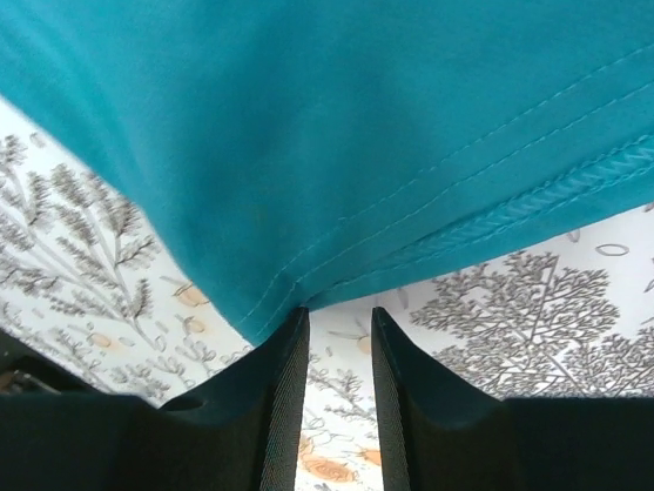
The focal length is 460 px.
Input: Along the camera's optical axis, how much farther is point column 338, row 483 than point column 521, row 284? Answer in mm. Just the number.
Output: 128
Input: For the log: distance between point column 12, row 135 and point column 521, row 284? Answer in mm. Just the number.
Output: 154
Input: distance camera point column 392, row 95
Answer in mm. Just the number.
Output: 101
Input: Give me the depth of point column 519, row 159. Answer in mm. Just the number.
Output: 104
